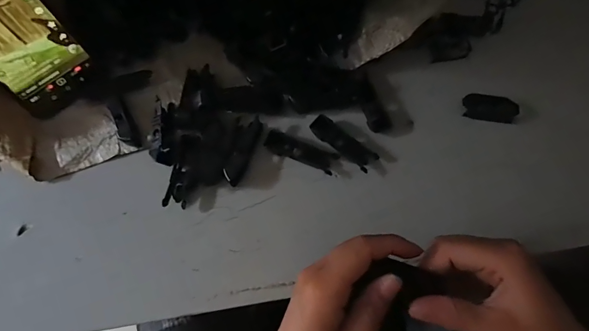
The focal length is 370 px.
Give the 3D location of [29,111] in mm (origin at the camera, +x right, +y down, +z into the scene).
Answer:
(-248, -51, 347)

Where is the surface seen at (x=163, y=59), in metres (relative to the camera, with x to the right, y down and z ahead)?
(-0.134, -0.109, 0.375)

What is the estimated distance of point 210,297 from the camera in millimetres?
306

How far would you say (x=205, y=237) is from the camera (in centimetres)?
32.2

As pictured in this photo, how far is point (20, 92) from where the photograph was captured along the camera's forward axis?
334mm

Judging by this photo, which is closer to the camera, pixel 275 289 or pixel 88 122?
pixel 275 289

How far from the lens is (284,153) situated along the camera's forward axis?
0.340 metres

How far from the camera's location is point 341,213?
1.064 feet

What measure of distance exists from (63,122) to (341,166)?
27.2 cm

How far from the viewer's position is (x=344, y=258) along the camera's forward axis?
0.232m

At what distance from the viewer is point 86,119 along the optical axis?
361 mm

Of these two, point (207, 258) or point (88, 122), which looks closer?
point (207, 258)

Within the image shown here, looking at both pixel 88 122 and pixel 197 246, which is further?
pixel 88 122

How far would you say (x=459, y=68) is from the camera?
1.202 feet

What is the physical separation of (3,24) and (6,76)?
45 mm

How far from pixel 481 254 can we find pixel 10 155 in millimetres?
389

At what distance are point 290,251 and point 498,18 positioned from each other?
0.327 metres

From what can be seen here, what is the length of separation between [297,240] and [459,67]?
9.43 inches

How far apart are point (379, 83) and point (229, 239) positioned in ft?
0.669

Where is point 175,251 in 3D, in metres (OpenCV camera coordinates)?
(-0.103, 0.074, 0.322)

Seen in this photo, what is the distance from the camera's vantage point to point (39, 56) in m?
0.330
